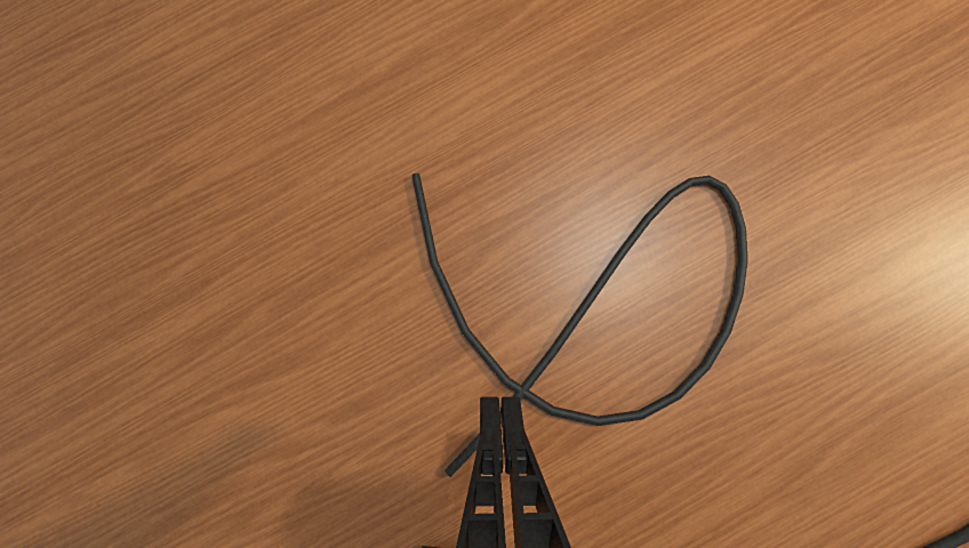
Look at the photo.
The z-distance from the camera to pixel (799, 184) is 0.24 m.
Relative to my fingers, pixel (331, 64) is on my left.
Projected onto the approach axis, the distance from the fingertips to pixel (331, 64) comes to 0.21 m.
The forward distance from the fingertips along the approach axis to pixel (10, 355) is 0.11 m.
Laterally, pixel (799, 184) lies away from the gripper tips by 0.18 m right.
